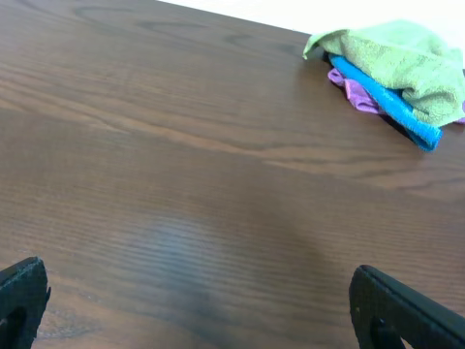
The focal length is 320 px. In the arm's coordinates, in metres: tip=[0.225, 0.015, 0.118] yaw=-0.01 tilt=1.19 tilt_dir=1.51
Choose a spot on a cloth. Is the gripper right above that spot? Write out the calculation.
Cloth: pixel (403, 56)
Going straight down, the gripper lands: below the picture
Error right in the picture ≈ 0.263 m
Error up in the picture ≈ 0.334 m
Picture right, in the arm's axes = (cos(yaw), sin(yaw)) = (cos(-0.01), sin(-0.01)) = (1.000, -0.010)
Picture up, in the arm's axes = (-sin(yaw), cos(yaw)) = (0.010, 1.000)
Move = error right × picture right + error up × picture up = 0.263 × (1.000, -0.010) + 0.334 × (0.010, 1.000) = (0.266, 0.331) m
Goal = tip + move = (0.225, 0.015) + (0.266, 0.331) = (0.491, 0.346) m
Length of the move = √(0.266² + 0.331²) = 0.425 m
Lined up (within 0.02 m)? 0.425 ≥ 0.02, so no
